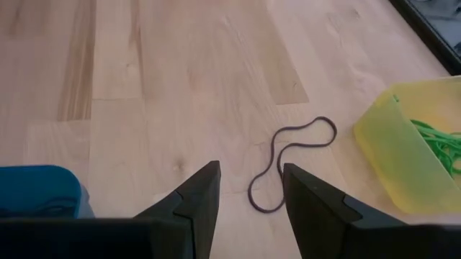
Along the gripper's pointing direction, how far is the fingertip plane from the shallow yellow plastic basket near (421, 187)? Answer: 8.1 cm
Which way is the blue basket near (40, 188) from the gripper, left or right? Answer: left
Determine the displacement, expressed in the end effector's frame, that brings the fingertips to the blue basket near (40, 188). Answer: left by 12.7 cm; down by 2.6 cm; forward by 2.3 cm
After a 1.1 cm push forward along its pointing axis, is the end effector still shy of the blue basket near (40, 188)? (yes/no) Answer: yes
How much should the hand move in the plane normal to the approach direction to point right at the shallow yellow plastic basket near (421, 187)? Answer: right by 15.9 cm; down by 6.4 cm
